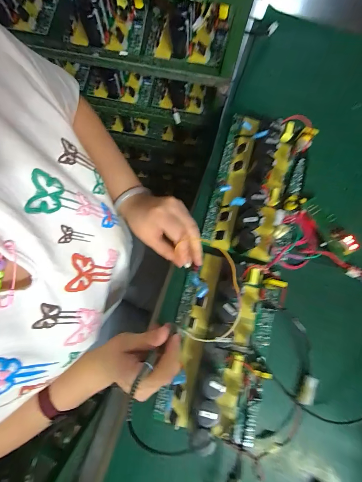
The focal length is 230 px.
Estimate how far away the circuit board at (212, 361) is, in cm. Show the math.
Endpoints: (240, 266), (191, 446)
Real size: about 25.4 cm
Apparent size = sqrt((240 - 191)^2 + (446 - 266)^2) = 187 px
Depth = focal length * real size / apparent size = 230 * 25.4 / 187 = 31.2 cm
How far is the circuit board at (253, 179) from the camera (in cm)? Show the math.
Endpoints: (300, 114), (260, 262)
Real size: about 24.4 cm
Apparent size = sqrt((300 - 260)^2 + (262 - 114)^2) = 153 px
Depth = focal length * real size / apparent size = 230 * 24.4 / 153 = 36.7 cm
